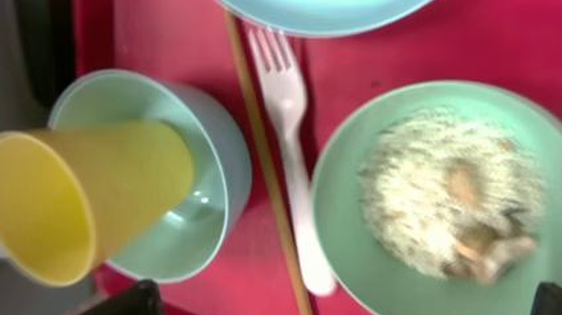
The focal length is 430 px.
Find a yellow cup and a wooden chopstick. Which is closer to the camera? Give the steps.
Yellow cup: at (94, 209), depth ~ 18.5 cm
Wooden chopstick: at (257, 125), depth ~ 24.4 cm
Comparison: 18.5 < 24.4
Answer: yellow cup
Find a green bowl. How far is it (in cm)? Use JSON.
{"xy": [453, 311], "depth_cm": 20.7}
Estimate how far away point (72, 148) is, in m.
0.192
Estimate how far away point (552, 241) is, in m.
0.198
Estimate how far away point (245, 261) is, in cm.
27.9
